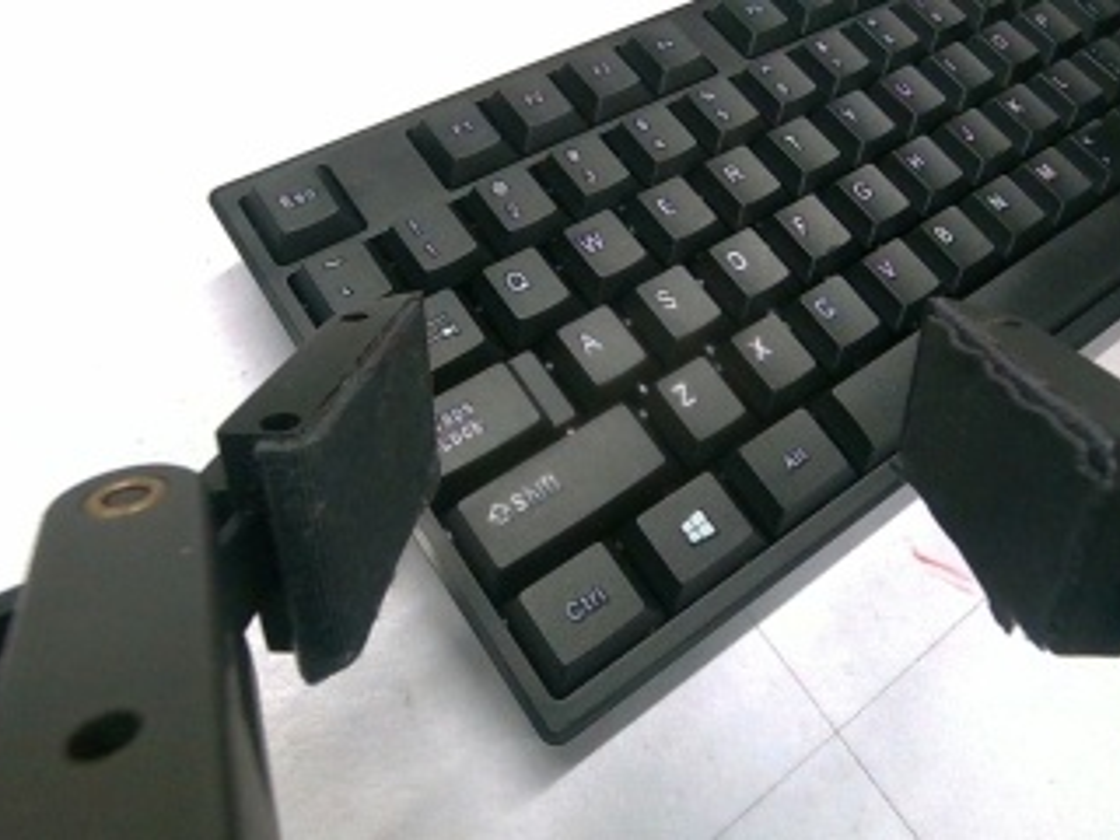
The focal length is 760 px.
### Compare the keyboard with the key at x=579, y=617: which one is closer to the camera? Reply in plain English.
It's the key.

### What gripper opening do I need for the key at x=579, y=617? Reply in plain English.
About 2.0 centimetres.

